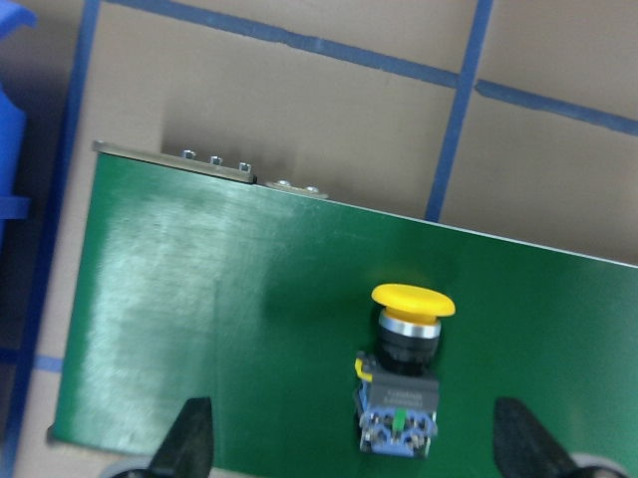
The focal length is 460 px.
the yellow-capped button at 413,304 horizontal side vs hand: right
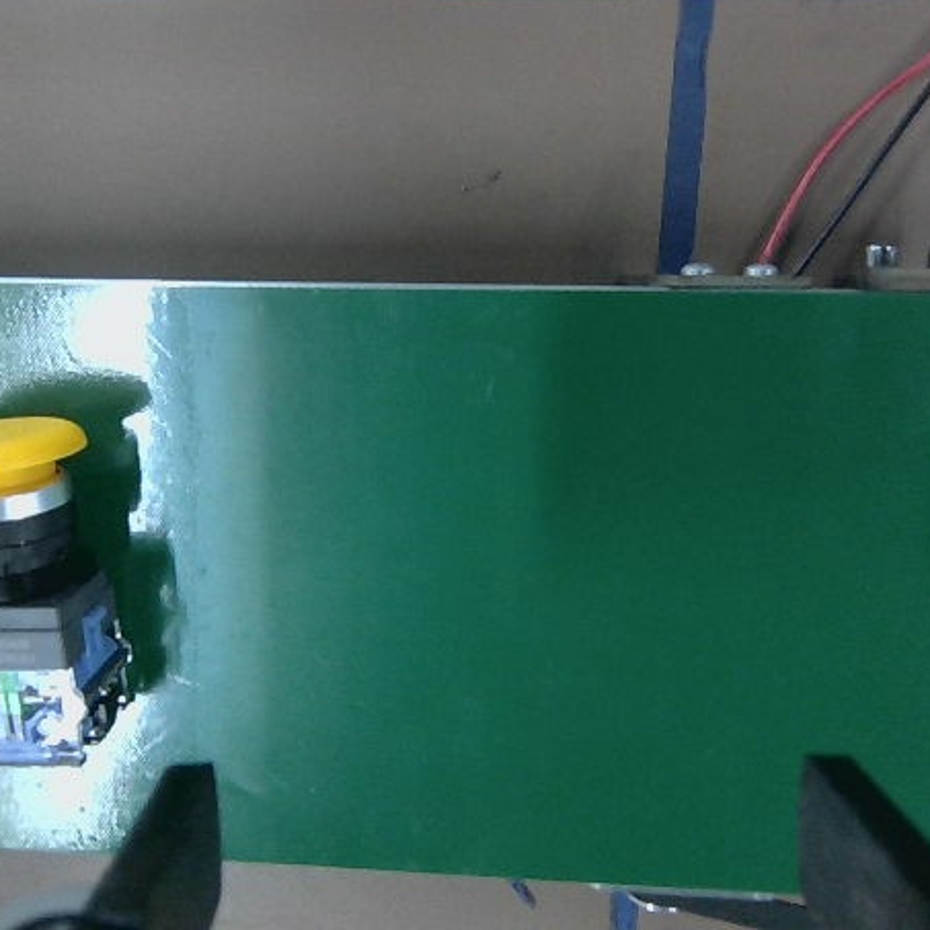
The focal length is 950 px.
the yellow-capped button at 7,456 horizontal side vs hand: left
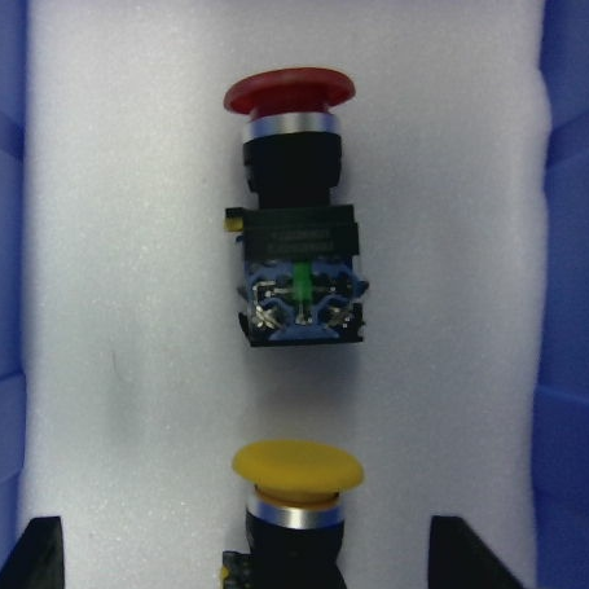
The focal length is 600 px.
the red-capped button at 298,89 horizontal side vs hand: right
